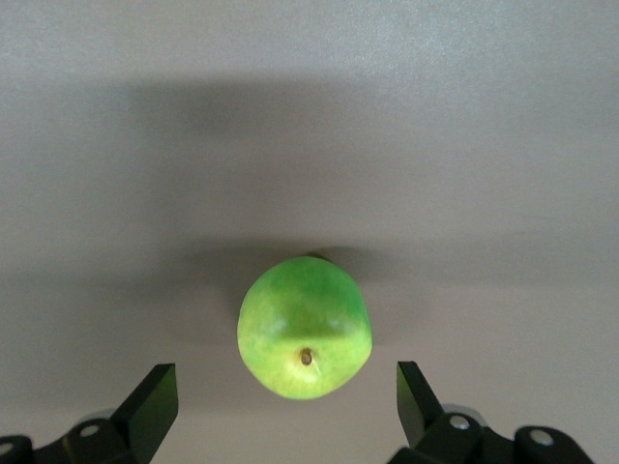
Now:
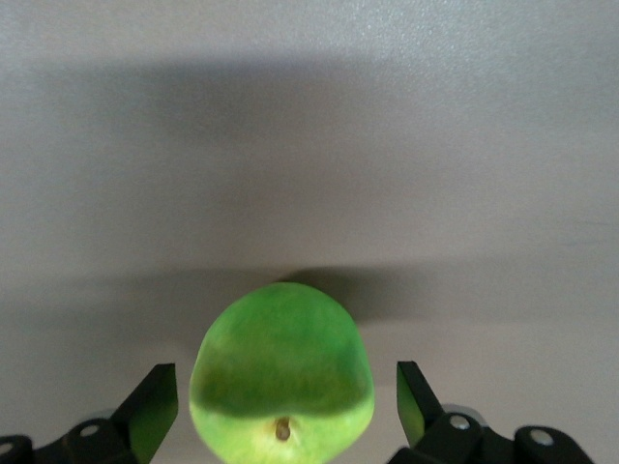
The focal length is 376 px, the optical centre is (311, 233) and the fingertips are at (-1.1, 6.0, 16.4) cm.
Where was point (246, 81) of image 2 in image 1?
[258, 94]
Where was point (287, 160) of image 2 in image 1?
[298, 157]
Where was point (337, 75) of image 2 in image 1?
[337, 89]
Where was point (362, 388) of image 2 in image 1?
[363, 328]
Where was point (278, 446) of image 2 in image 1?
[302, 369]
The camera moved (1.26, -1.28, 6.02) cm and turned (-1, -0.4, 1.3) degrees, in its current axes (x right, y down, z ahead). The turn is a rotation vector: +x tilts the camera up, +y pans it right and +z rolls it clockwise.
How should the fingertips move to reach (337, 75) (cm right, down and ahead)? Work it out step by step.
Same point in image 1: (337, 89)
Lens distortion: small
Corrected for the turn = (337, 89) rotated by (1, 0.4, -1.3) degrees = (336, 81)
Parallax in y = 81 - 75 = 6 px, too small to triangulate
Depth by eye ≈ 15.3 cm
Right of the camera = (x - centre x) * depth / focal length = (337 - 311) * 15.3 / 376 = 1.1 cm
Down from the camera = (y - centre y) * depth / focal length = (75 - 233) * 15.3 / 376 = -6.4 cm
From the fingertips = (right, down, depth) - fingertips = (1.1, -6.4, 15.3) - (-1.1, 6.0, 16.4) = (2.2, -12.4, -1.1) cm
If I closed now, would that point be between the fingertips? no
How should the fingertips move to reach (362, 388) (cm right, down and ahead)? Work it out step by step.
Same point in image 1: (363, 328)
Lens distortion: small
Corrected for the turn = (363, 328) rotated by (1, 0.4, -1.3) degrees = (368, 320)
Parallax in y = 320 - 388 = -68 px
Pixels from centre = 320 - 233 = 87 px
Depth = (focal length * move down - pixels from centre * move ahead) / parallax = (376 * (-1.28) - 87 * 6.02) / (-68) = (-481.28 - 523.74) / (-68) = -1005.02 / (-68) = 14.8 cm
Right of the camera = (x - centre x) * depth / focal length = (362 - 311) * 14.8 / 376 = 2.0 cm
Down from the camera = (y - centre y) * depth / focal length = (388 - 233) * 14.8 / 376 = 6.1 cm
From the fingertips = (right, down, depth) - fingertips = (2.0, 6.1, 14.8) - (-1.1, 6.0, 16.4) = (3.1, 0.1, -1.6) cm
If I closed now, would that point be between the fingertips? maybe
